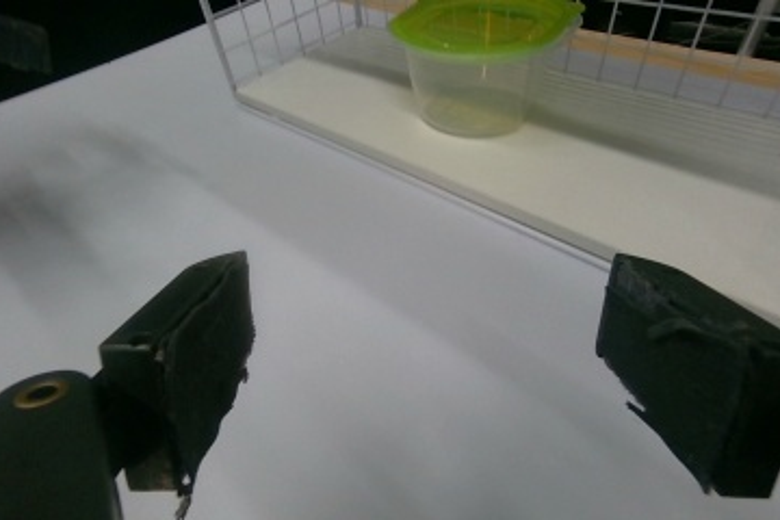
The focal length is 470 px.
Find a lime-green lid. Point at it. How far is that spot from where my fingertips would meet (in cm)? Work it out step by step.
Where the fingertips would meet: at (415, 287), depth ~ 11.2 cm
Lime-green lid: at (473, 27), depth ~ 28.4 cm
Ahead = object depth - fingertip depth = 28.4 - 11.2 = 17.2 cm
Right of the fingertips ~ 4.9 cm
Down from the fingertips ~ -14.7 cm
Total distance = sqrt(ahead**2 + right**2 + down**2) = sqrt(17.2**2 + 4.9**2 + (-14.7)**2) = 23.2 cm
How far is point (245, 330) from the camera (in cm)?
8.9
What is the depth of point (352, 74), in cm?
38.5
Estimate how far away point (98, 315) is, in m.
0.24
